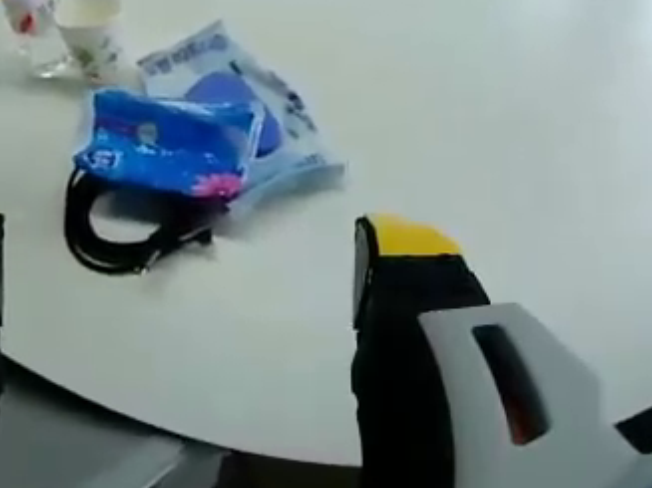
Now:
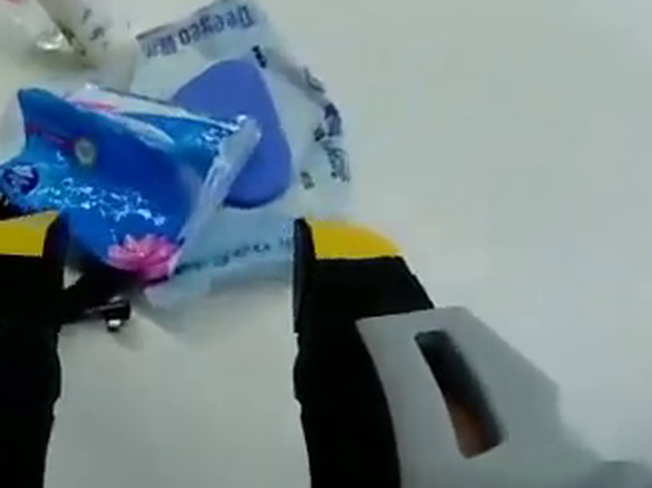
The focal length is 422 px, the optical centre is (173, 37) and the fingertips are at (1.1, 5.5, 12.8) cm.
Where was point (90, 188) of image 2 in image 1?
[160, 155]
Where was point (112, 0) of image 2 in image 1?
[124, 33]
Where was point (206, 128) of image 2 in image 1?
[234, 108]
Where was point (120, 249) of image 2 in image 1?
[202, 185]
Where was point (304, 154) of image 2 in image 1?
[285, 121]
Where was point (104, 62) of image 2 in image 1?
[110, 82]
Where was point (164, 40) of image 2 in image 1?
[161, 62]
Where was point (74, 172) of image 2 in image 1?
[142, 147]
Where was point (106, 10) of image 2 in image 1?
[119, 40]
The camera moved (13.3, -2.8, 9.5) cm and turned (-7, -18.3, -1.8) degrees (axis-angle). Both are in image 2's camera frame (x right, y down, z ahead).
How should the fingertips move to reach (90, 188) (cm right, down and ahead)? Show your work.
Same point in image 1: (160, 155)
Lens distortion: small
Without the rotation = (160, 155) rotated by (7, 18.3, 1.8) degrees = (294, 106)
Disparity in x = 294 - 90 = 204 px
Pixels from centre = 294 - 173 = 121 px
Depth = (focal length * move right - pixels from centre * move ahead) / disparity = (422 * 13.3 - 121 * 9.5) / 204 = (5612.6 - 1149.5) / 204 = 4463.1 / 204 = 21.9 cm
Right of the camera ≈ -4.6 cm
Down from the camera ≈ 8.3 cm
From the fingertips = (right, down, depth) - fingertips = (-4.6, 8.3, 21.9) - (1.1, 5.5, 12.8) = (-5.7, 2.8, 9.1) cm
Between the fingers? no
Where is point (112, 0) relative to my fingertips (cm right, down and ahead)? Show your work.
Same point in image 1: (124, 33)
Lens distortion: small
Without the rotation = (124, 33) rotated by (7, 18.3, 1.8) degrees = (262, -19)
Disparity in x = 262 - 112 = 150 px
Pixels from centre = 262 - 173 = 89 px
Depth = (focal length * move right - pixels from centre * move ahead) / disparity = (422 * 13.3 - 89 * 9.5) / 150 = (5612.6 - 845.5) / 150 = 4767.1 / 150 = 31.8 cm
Right of the camera = (x - centre x) * depth / focal length = (112 - 173) * 31.8 / 422 = -4.6 cm
Down from the camera = (y - centre y) * depth / focal length = (0 - 37) * 31.8 / 422 = -2.8 cm
From the fingertips = (right, down, depth) - fingertips = (-4.6, -2.8, 31.8) - (1.1, 5.5, 12.8) = (-5.7, -8.3, 19.0) cm
Between the fingers? no
